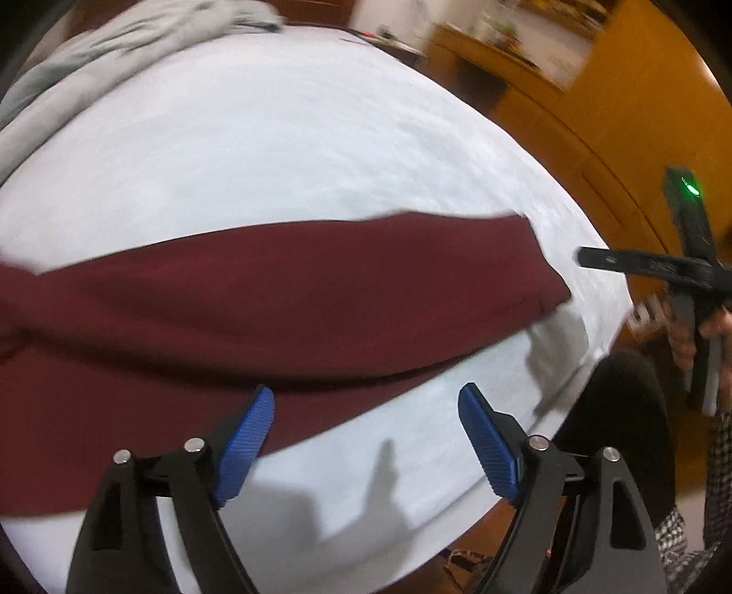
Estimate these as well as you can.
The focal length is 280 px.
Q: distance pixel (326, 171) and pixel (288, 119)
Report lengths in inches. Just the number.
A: 6.0
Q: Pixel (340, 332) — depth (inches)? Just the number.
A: 7.4
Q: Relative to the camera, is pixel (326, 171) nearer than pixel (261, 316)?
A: no
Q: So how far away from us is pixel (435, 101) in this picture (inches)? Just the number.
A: 20.9
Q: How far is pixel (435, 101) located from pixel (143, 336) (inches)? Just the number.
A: 28.5
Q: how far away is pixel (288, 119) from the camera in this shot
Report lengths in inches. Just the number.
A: 13.3
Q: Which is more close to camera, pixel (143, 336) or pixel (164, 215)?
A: pixel (143, 336)
